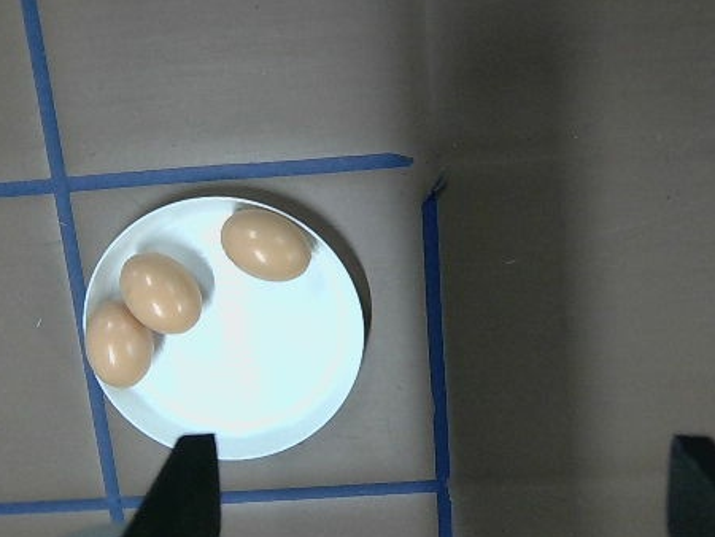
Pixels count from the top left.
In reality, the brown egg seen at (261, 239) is 58 mm wide.
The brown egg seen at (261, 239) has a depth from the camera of 451 mm.
